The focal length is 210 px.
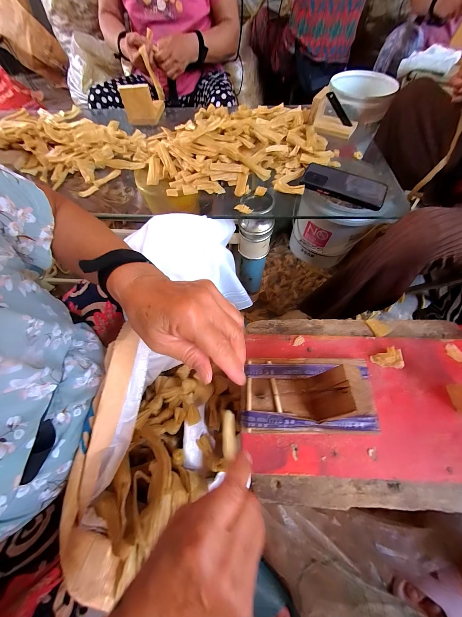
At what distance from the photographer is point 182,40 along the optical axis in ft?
2.008

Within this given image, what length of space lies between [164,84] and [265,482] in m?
1.155

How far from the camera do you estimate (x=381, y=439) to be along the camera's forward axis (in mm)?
256

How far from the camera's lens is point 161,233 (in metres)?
0.405

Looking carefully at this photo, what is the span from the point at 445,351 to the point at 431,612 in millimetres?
470

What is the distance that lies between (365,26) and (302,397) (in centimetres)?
207.7

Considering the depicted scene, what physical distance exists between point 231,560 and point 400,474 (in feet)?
0.684

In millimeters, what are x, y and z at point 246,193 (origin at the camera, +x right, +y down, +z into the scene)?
(33, -239, 444)

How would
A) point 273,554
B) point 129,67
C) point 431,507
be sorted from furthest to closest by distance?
point 129,67 > point 273,554 > point 431,507

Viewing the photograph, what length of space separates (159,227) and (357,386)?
38.6 cm

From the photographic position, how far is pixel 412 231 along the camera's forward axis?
1.203 ft

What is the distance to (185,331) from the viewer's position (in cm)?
17.7

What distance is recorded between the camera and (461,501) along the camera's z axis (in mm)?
236

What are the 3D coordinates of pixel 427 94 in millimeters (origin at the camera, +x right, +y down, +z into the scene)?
(520, -565, 563)

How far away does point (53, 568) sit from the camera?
0.894 ft

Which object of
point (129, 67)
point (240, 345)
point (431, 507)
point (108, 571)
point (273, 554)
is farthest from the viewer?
point (129, 67)

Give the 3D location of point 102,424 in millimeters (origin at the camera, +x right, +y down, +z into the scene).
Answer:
(-160, 144, 266)

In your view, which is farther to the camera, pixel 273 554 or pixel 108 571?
pixel 273 554

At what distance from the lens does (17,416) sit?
9.22 inches

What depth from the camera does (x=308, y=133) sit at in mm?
510

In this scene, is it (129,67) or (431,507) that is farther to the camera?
(129,67)

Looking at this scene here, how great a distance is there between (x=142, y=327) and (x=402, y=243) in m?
0.448

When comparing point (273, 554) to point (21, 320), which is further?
point (273, 554)
